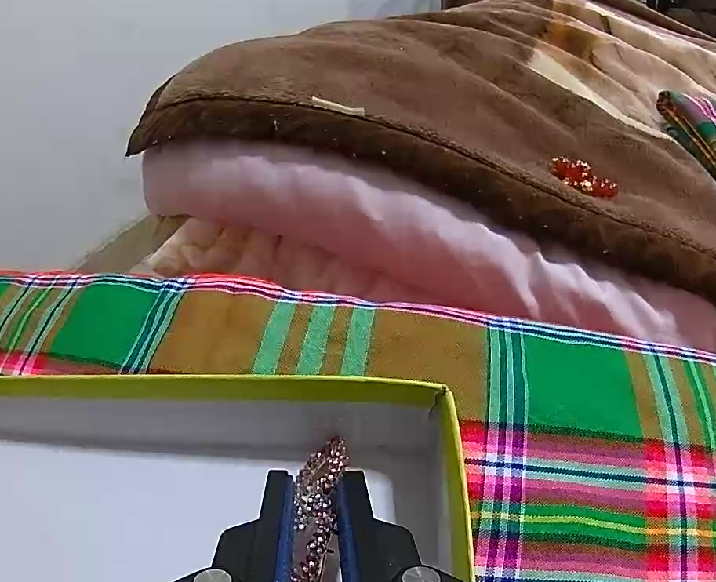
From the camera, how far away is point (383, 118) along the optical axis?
1.026 feet

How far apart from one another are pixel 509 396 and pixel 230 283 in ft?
0.402

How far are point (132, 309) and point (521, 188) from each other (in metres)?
0.230

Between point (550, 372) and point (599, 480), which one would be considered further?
point (550, 372)

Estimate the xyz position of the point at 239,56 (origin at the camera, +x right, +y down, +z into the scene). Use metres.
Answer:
(-0.100, -0.216, 0.392)

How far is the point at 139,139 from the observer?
15.48 inches

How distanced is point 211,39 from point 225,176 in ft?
3.071

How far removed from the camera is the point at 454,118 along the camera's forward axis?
0.334 metres

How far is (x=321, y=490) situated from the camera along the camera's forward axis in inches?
5.08

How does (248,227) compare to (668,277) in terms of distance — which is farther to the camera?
(248,227)

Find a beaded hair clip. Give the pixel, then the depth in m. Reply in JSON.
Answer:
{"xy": [319, 507], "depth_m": 0.124}

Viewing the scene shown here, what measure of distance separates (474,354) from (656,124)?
0.457 metres

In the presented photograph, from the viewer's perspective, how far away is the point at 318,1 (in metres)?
1.292

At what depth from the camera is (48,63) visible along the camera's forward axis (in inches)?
28.92

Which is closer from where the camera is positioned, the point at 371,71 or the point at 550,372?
the point at 550,372

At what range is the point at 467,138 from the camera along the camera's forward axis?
31.7 centimetres

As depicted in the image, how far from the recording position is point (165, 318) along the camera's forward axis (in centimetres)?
19.2

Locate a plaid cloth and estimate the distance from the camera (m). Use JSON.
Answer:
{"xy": [629, 452], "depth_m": 0.136}

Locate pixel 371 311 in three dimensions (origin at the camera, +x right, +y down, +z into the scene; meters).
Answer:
(0.005, 0.008, 0.186)
